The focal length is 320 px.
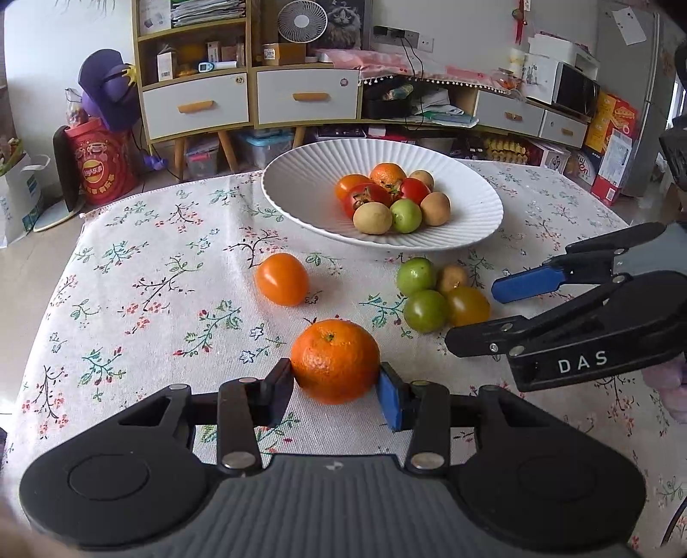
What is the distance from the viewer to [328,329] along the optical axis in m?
0.139

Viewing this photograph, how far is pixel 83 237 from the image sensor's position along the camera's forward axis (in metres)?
0.264

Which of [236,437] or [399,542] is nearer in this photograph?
[399,542]

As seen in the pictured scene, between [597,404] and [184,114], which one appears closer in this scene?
[597,404]

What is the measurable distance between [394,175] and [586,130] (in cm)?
193.9

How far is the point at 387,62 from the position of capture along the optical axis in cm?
92.5

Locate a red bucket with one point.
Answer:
(101, 167)

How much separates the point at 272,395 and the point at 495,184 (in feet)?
1.344

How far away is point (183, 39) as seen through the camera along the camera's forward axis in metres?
0.763

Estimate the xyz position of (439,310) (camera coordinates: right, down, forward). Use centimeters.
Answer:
(6.2, 1.0, 18.1)

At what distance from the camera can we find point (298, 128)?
1.036 metres

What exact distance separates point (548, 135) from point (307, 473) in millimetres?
1845

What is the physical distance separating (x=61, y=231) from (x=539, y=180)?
1400 millimetres

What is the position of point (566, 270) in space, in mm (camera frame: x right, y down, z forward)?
(136, -14, 151)

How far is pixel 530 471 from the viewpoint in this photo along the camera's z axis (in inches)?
1.94

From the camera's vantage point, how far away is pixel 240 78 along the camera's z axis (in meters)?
0.824

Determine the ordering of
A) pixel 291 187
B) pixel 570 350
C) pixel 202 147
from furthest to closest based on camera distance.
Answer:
pixel 202 147 → pixel 291 187 → pixel 570 350

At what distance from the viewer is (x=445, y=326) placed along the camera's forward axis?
7.68 inches
